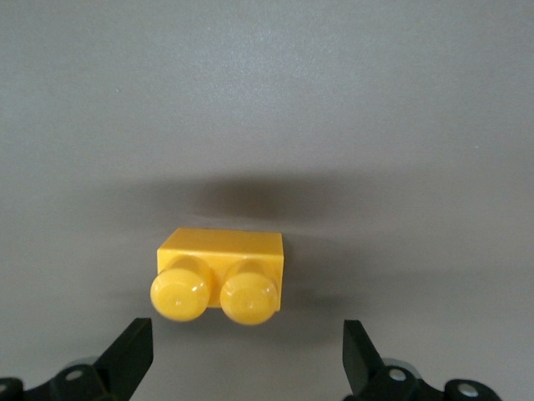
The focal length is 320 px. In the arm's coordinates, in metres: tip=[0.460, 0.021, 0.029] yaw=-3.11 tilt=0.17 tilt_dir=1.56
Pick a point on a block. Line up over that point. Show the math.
Block: pixel (229, 271)
Going straight down, the gripper lands at: (253, 289)
Gap right in the picture ≈ -0.010 m
Gap up in the picture ≈ 0.028 m
Picture right, in the arm's axes = (cos(yaw), sin(yaw)) = (cos(-3.11), sin(-3.11)) = (-1.000, -0.032)
Picture up, in the arm's axes = (-sin(yaw), cos(yaw)) = (0.032, -1.000)
Move = gap right × picture right + gap up × picture up = -0.010 × (-1.000, -0.032) + 0.028 × (0.032, -1.000) = (0.011, -0.028) m
Target = tip + move = (0.460, 0.021) + (0.011, -0.028) = (0.471, -0.007) m
Length of the move = √(0.011² + (-0.028)²) = 0.030 m
Lined up before the move (within 0.02 m)? 0.030 ≥ 0.02, so no
